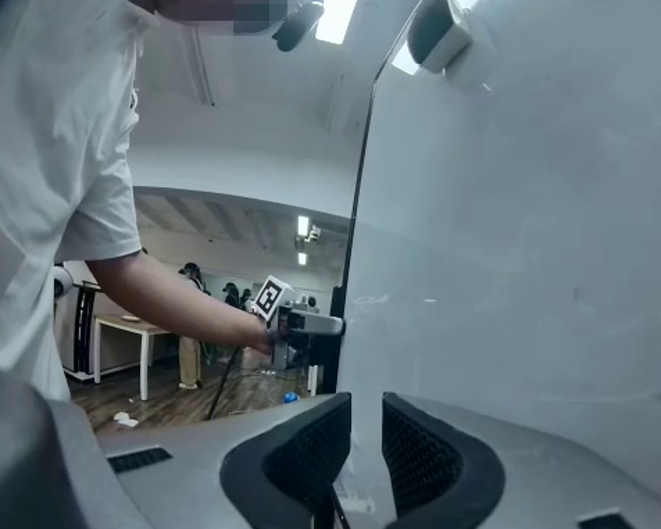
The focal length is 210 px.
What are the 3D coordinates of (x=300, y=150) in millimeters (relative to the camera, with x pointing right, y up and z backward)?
(-371, 1321, -2361)

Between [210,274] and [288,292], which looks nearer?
[288,292]

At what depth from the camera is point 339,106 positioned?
6.663 ft

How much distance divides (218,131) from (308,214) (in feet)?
5.101

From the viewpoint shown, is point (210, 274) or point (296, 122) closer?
point (296, 122)

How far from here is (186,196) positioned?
7.374ft

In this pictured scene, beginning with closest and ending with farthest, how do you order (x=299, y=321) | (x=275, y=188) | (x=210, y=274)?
(x=299, y=321) → (x=275, y=188) → (x=210, y=274)

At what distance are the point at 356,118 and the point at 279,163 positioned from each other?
100.7 centimetres

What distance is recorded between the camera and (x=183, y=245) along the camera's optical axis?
4.941m

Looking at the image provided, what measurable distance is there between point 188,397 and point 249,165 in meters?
2.681

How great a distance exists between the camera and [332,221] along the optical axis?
2.427m

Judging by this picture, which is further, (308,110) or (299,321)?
(308,110)

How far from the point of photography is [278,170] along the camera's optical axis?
7.541 feet

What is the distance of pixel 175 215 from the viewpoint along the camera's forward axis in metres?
4.676

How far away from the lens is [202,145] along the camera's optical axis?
2244 millimetres

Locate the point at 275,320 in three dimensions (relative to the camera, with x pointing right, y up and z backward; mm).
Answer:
(-87, -85, -321)

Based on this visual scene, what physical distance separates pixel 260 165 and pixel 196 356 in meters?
2.352

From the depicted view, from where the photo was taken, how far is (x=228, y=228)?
5.002m

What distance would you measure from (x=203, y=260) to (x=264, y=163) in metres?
3.669

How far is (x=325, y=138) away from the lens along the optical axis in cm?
242.0

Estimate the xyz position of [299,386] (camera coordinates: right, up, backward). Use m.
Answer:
(-0.531, -1.857, -2.945)

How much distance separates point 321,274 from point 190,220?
3499mm

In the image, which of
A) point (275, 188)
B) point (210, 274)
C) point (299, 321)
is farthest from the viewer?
point (210, 274)
